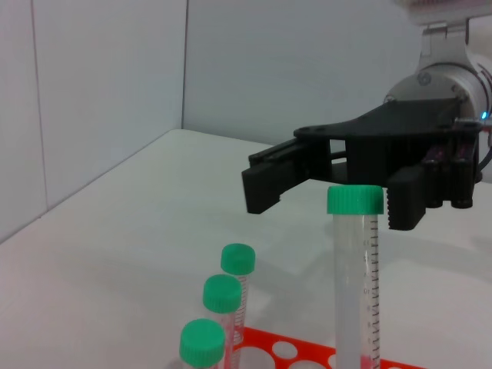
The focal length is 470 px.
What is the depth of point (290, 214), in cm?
59.2
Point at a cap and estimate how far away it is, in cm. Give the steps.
Position in the image: (202, 344)
Endpoints: (180, 343), (224, 343)
Span in the image = 224 - 180 = 44 px
Physical span ≈ 2.0 cm
Distance = focal length × physical span / span in the image = 470 × 2.0 / 44 = 21.4 cm
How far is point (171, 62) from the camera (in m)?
0.765
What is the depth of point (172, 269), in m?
0.461
